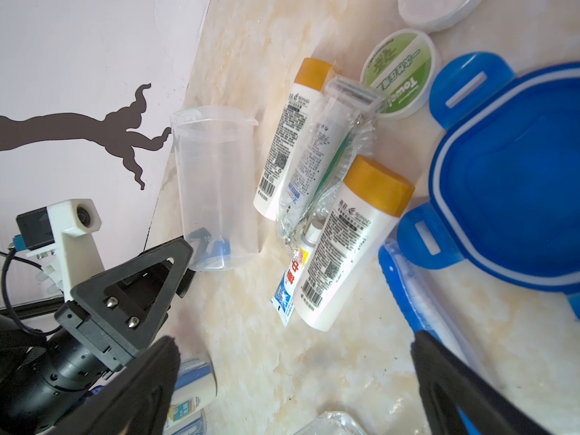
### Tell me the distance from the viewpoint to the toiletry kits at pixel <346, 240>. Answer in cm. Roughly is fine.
16 cm

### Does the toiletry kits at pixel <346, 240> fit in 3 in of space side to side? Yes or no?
yes

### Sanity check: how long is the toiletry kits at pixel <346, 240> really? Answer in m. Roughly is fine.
0.12 m

